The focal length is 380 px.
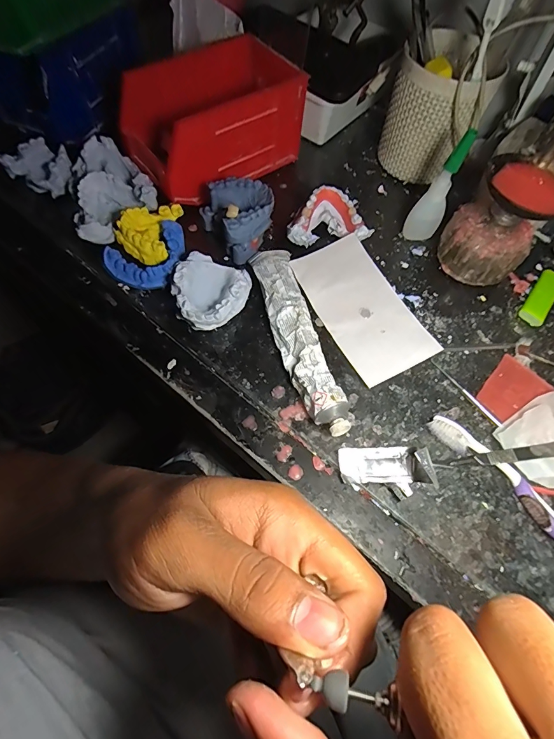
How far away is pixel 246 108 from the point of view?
13.91 inches

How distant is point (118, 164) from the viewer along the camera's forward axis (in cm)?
38.5

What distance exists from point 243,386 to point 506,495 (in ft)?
0.717

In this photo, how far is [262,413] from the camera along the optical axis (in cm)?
30.7

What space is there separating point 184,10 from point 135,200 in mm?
248

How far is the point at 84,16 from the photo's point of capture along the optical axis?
0.380 metres

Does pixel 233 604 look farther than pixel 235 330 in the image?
No

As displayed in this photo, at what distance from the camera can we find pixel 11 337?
0.587 metres

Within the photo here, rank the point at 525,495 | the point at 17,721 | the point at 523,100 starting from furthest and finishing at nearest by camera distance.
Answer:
the point at 523,100
the point at 525,495
the point at 17,721

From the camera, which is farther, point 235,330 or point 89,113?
point 89,113

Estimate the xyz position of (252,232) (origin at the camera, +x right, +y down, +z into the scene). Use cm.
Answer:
(-2.3, -12.6, 34.8)

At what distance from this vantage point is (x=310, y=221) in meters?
0.379

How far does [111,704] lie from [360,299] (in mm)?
330

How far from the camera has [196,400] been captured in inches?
12.07

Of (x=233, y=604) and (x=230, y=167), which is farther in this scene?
(x=230, y=167)

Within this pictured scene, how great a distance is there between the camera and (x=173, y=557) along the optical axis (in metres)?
0.130

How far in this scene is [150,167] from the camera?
14.48 inches

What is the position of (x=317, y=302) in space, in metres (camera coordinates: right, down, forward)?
(0.037, -0.061, 0.346)

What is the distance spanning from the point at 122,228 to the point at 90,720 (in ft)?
1.127

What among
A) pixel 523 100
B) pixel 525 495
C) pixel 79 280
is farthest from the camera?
pixel 523 100

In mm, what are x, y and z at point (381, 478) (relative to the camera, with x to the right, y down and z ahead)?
(76, 79, 276)

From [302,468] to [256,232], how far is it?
0.708 ft

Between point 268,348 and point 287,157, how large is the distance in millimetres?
244
